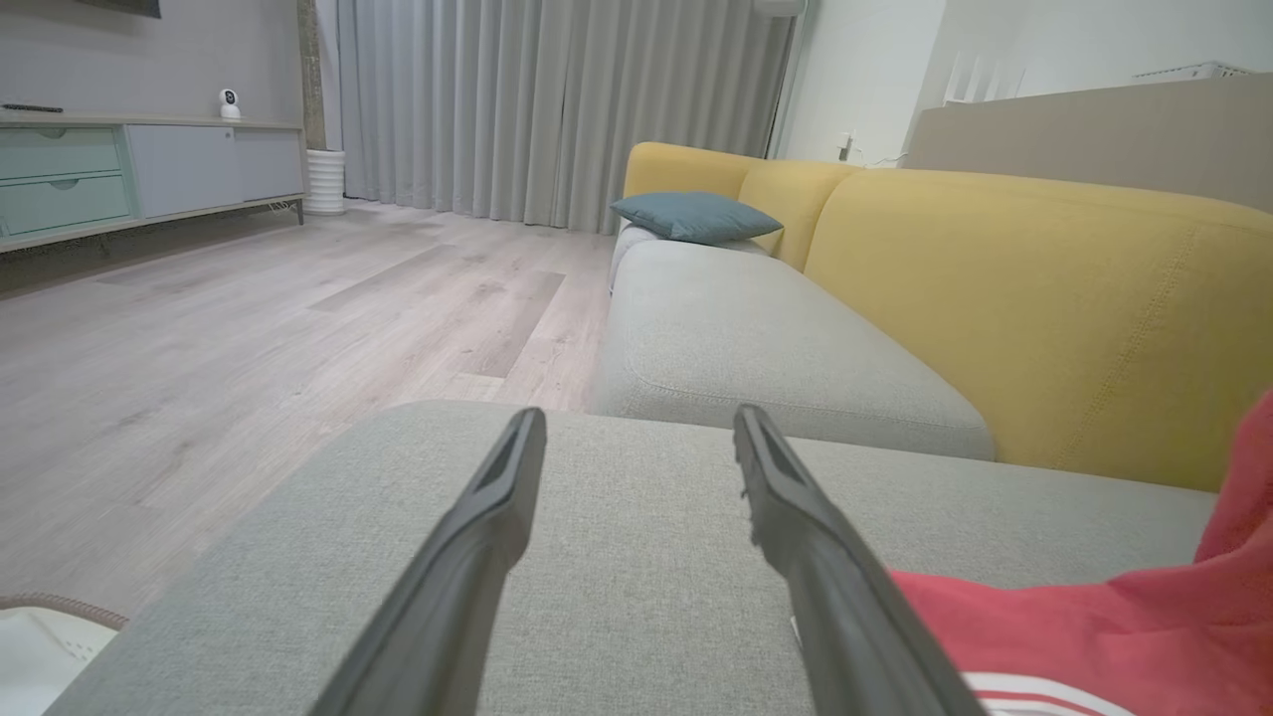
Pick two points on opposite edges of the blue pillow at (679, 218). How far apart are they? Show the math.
True size ~ 54.5 cm
Edges: (626, 218), (772, 218)
Size in the image = 772 - 626 = 146 px
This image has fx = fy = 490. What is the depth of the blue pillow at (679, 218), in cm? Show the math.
Depth = focal length * true size / size in the image = 490 * 54.5 / 146 = 182.9 cm
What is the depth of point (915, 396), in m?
0.693
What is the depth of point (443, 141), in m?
3.472
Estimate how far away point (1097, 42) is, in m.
1.224
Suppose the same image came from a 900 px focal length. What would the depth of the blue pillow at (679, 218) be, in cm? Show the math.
Depth = focal length * true size / size in the image = 900 * 54.5 / 146 = 336.0 cm
